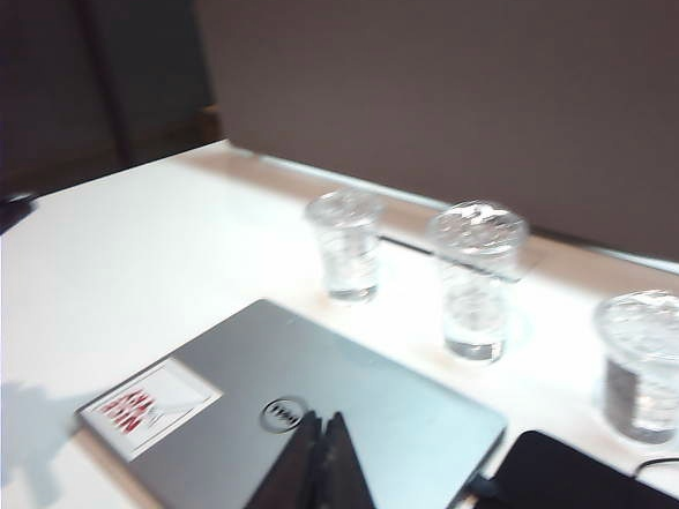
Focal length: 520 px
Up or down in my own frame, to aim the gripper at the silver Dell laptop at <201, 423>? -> down
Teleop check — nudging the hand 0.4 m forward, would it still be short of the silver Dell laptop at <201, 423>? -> no
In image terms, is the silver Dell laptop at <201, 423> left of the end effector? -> yes
